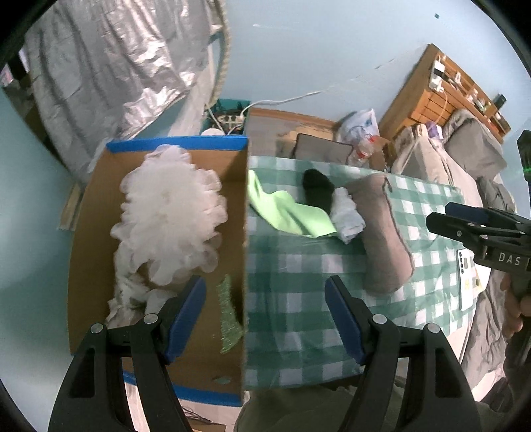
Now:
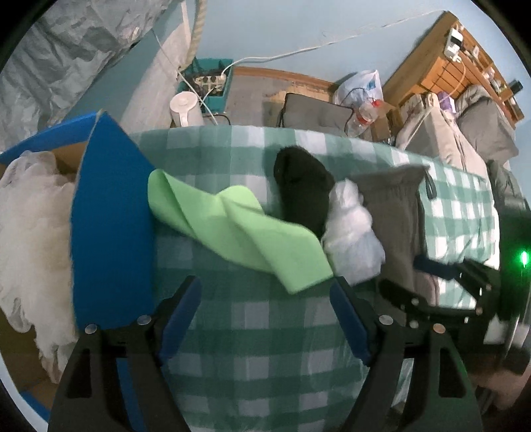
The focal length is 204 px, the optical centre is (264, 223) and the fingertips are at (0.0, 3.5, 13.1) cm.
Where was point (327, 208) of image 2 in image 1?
[331, 201]
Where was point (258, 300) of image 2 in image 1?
[294, 253]
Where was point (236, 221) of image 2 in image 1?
[283, 206]
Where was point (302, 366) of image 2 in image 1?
[324, 304]
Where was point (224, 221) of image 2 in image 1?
[275, 207]
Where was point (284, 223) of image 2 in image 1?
[309, 206]
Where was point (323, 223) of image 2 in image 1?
[329, 209]
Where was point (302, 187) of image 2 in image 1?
[317, 191]
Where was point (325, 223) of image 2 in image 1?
[330, 209]
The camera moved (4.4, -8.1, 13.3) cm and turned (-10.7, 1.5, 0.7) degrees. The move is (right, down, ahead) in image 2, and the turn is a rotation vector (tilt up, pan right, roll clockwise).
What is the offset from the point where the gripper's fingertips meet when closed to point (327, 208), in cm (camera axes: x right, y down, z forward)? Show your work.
Match in image 1: (331, 201)
Lens distortion: small
Corrected for the turn = (331, 201) rotated by (10.7, -1.5, -0.7) degrees = (327, 161)
Disparity in y = 161 - 208 = -47 px
Pixels from centre = 161 - 223 = -62 px
Depth = (focal length · move down - pixels from centre · move ahead) / disparity = (204 · (-8.1) - (-62) · 13.3) / (-47) = (-1652.4 - (-824.6)) / (-47) = -827.8 / (-47) = 17.6 cm
Right of the camera ≈ 5.6 cm
Down from the camera ≈ -1.3 cm
From the fingertips = (right, down, depth) - fingertips = (5.6, -1.3, 17.6) - (0.0, 3.5, 13.1) = (5.6, -4.8, 4.5) cm
Between the fingers? no
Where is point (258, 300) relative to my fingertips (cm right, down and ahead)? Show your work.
Match in image 1: (294, 253)
Lens distortion: small
Corrected for the turn = (294, 253) rotated by (10.7, -1.5, -0.7) degrees = (288, 214)
Disparity in y = 214 - 300 = -86 px
Pixels from centre = 214 - 223 = -9 px
Depth = (focal length · move down - pixels from centre · move ahead) / disparity = (204 · (-8.1) - (-9) · 13.3) / (-86) = (-1652.4 - (-119.7)) / (-86) = -1532.7 / (-86) = 17.8 cm
Right of the camera ≈ -0.5 cm
Down from the camera ≈ 7.0 cm
From the fingertips = (right, down, depth) - fingertips = (-0.5, 7.0, 17.8) - (0.0, 3.5, 13.1) = (-0.5, 3.5, 4.7) cm
Between the fingers? no
